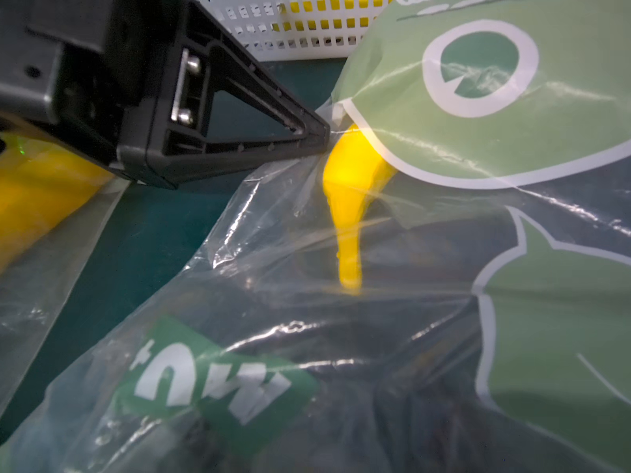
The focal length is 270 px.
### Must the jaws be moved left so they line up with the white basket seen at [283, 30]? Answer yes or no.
yes

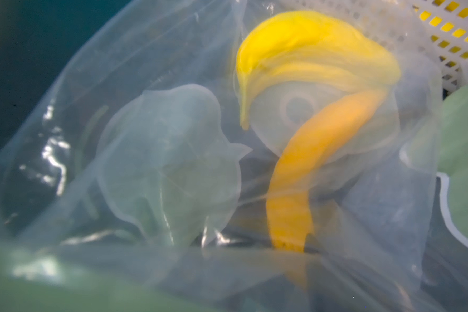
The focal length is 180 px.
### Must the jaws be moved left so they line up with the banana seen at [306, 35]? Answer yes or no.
no

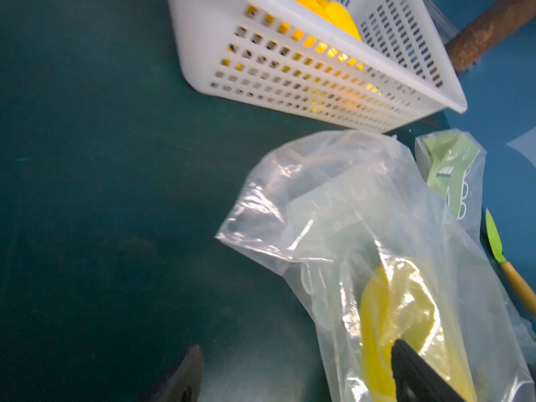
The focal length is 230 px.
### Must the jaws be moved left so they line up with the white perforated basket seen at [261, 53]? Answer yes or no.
yes

